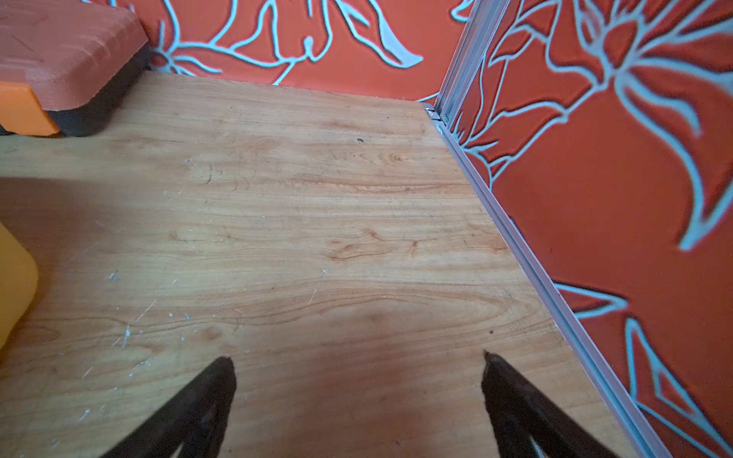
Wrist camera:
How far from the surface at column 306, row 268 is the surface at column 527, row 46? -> About 0.377 m.
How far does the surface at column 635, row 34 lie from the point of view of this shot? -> About 0.227 m.
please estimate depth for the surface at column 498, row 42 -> About 0.374 m.
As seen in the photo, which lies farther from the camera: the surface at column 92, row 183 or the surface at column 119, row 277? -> The surface at column 92, row 183.
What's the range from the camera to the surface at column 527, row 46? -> About 0.329 m.
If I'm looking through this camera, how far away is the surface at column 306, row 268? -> About 0.209 m.
